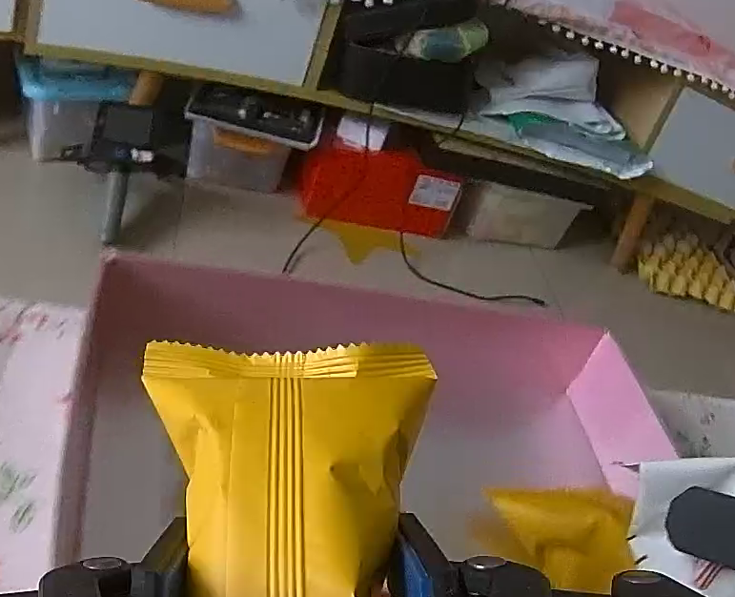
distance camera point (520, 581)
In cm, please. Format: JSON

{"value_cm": 9.7}

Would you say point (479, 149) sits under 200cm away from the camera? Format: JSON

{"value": true}

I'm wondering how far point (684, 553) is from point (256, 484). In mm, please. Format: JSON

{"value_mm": 114}

